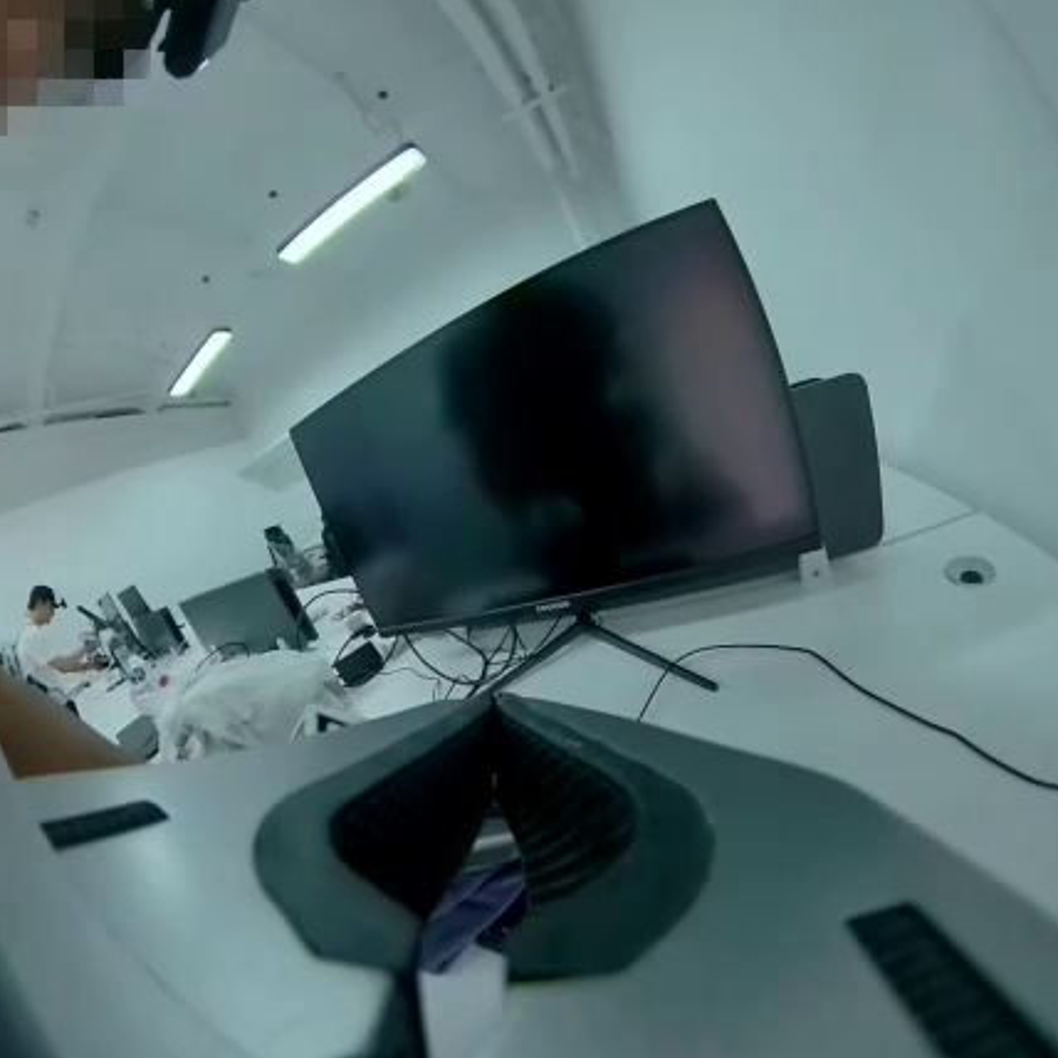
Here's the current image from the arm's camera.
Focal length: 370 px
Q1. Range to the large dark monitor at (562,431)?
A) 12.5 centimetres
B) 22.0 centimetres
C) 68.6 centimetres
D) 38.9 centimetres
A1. D

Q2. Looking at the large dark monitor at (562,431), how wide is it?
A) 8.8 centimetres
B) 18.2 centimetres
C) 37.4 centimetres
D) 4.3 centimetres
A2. C

